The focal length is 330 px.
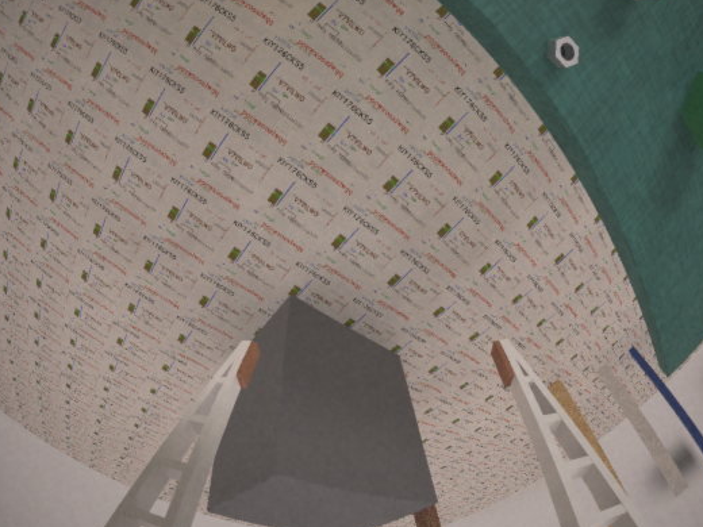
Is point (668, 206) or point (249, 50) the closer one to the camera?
point (668, 206)

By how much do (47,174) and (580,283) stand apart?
260.0cm

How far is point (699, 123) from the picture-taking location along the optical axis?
129 mm

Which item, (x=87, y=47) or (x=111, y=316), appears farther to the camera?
(x=111, y=316)

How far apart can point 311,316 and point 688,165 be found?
1279 millimetres

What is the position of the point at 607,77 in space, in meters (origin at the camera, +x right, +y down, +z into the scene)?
(0.152, -0.113, 0.135)

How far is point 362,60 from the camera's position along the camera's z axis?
0.916m

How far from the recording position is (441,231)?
49.32 inches

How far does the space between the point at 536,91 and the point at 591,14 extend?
0.065 m

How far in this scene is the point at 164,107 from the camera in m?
0.928

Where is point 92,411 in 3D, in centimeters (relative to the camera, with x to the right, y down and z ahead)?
(-194.5, 108.4, 177.9)

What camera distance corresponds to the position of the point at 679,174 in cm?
16.8

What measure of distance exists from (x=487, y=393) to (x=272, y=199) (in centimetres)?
170.4

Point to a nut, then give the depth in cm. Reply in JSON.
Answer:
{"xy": [568, 47], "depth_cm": 12.4}

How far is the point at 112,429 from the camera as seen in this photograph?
189.3cm

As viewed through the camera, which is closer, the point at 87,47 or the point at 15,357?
the point at 87,47

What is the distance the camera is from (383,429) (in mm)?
1084

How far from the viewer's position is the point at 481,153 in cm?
109.7
